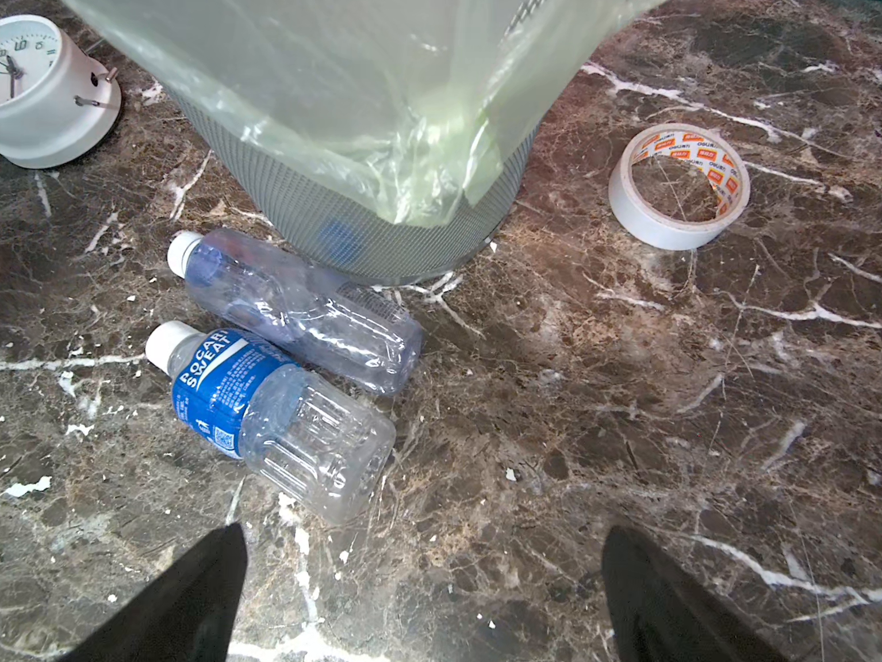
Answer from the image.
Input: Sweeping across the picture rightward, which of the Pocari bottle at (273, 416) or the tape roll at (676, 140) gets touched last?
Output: the tape roll
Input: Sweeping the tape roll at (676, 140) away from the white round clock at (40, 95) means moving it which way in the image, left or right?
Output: right
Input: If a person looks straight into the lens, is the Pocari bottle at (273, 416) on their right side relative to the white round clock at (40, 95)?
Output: no
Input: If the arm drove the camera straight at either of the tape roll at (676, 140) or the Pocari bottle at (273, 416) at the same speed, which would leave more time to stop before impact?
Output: the tape roll
